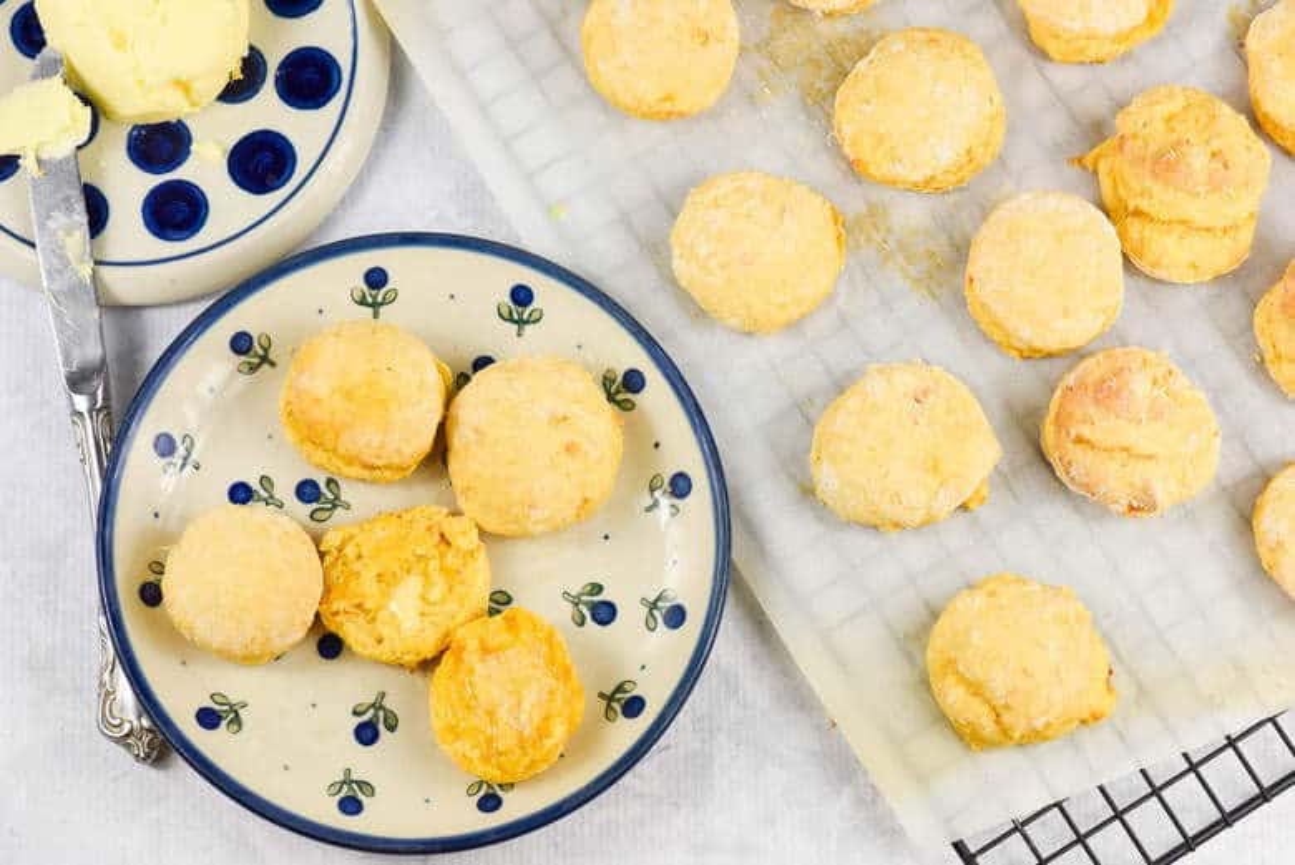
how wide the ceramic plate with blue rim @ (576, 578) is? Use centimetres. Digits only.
17.4
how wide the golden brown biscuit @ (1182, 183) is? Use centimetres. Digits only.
4.8
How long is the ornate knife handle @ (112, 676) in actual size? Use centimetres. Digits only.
10.4
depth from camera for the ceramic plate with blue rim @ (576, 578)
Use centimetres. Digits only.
58.5
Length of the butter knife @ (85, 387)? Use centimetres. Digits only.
20.4
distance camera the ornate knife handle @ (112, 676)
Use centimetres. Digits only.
59.3
